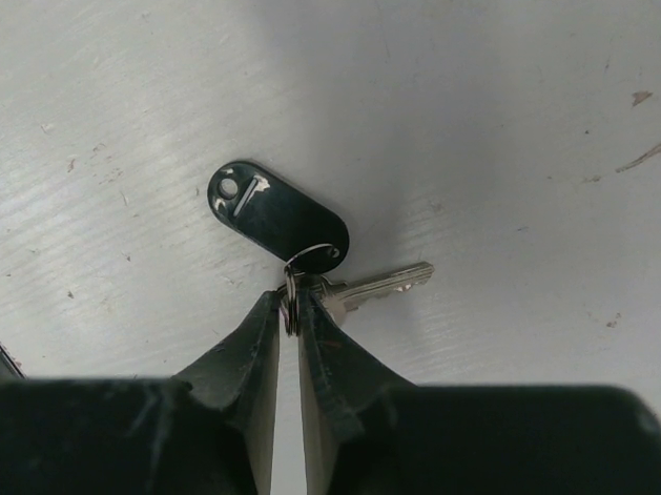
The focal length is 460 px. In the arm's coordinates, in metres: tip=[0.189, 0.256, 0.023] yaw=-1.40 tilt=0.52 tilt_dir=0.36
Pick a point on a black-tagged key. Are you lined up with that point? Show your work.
Black-tagged key: at (259, 205)
Going straight down, the gripper lands at: (288, 297)
Error right in the picture ≈ -0.009 m
Error up in the picture ≈ 0.031 m
Picture right, in the arm's axes = (cos(yaw), sin(yaw)) = (cos(-1.40), sin(-1.40)) = (0.170, -0.985)
Picture up, in the arm's axes = (-sin(yaw), cos(yaw)) = (0.985, 0.170)
Move = error right × picture right + error up × picture up = -0.009 × (0.170, -0.985) + 0.031 × (0.985, 0.170) = (0.029, 0.014) m
Goal = tip + move = (0.189, 0.256) + (0.029, 0.014) = (0.218, 0.270) m
Distance to move = √(0.029² + 0.014²) = 0.032 m
Lined up (within 0.02 m)? 0.032 ≥ 0.02, so no
